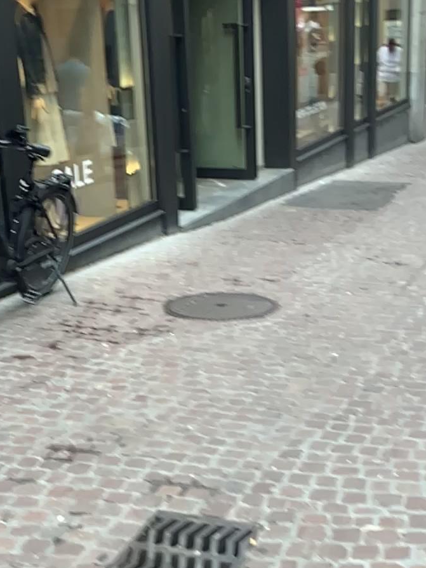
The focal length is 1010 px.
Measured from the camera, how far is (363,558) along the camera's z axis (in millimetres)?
3106

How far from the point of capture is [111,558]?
10.4 ft

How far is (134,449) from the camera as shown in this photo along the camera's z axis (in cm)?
402

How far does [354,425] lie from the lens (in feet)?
13.7

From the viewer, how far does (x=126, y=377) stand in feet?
15.8

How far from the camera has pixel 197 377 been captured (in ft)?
15.7

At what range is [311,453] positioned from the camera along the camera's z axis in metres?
3.93
